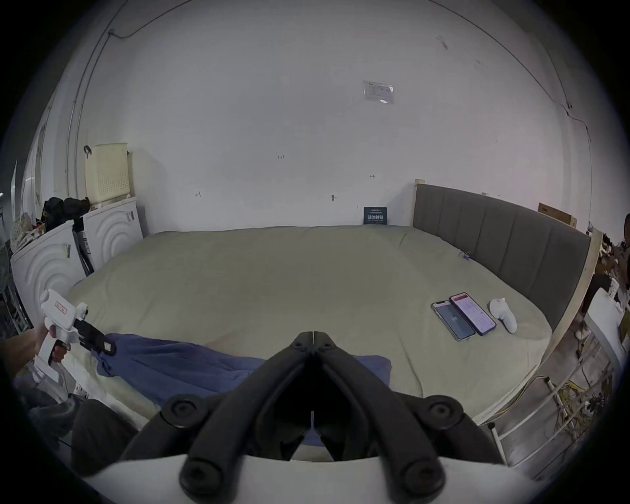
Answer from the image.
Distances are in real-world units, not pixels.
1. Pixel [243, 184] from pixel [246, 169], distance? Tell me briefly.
4.0 inches or so.
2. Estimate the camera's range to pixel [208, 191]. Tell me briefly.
Roughly 45.5 inches.
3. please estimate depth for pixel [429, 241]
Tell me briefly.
Close to 33.9 inches.
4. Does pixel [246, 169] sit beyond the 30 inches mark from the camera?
yes
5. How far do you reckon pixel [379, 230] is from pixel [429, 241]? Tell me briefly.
Around 12.6 inches.
